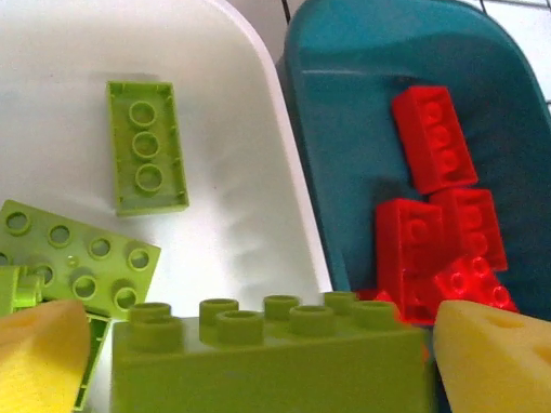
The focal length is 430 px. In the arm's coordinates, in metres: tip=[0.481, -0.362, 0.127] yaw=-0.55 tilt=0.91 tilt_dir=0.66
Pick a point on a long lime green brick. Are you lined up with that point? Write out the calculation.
Long lime green brick: at (273, 358)
Spot straight below the gripper: (259, 321)
Offset right in the picture ~ -0.003 m
Offset up in the picture ~ -0.007 m
Picture right, in the arm's axes = (cos(yaw), sin(yaw)) = (cos(-0.55), sin(-0.55)) = (0.853, -0.523)
Picture up, in the arm's axes = (-sin(yaw), cos(yaw)) = (0.523, 0.853)
Move = offset right * picture right + offset up * picture up = -0.003 * (0.853, -0.523) + (-0.007) * (0.523, 0.853) = (-0.006, -0.004) m
Goal = tip + move = (0.481, -0.362) + (-0.006, -0.004) = (0.475, -0.366) m
Length of the move = sqrt((-0.006)**2 + (-0.004)**2) = 0.007 m
Lined up (within 0.02 m)? 0.007 < 0.02, so yes
